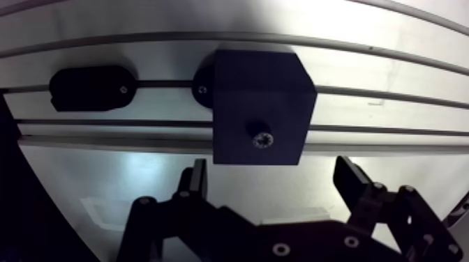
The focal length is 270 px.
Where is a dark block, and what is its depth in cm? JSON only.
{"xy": [262, 83], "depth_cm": 18.8}
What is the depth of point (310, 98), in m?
0.183
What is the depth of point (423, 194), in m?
0.364
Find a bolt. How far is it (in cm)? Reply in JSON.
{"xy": [262, 138], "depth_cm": 20.2}
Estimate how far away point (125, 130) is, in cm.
29.8
